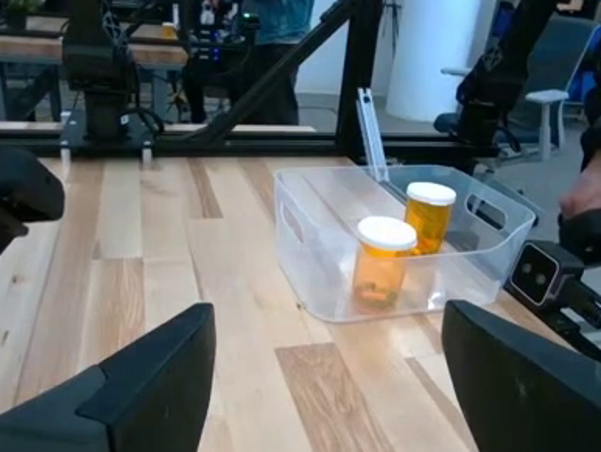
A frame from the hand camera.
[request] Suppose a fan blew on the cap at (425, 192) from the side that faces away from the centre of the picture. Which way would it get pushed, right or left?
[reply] Left
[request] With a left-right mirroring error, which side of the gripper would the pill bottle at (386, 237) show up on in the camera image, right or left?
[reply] Left
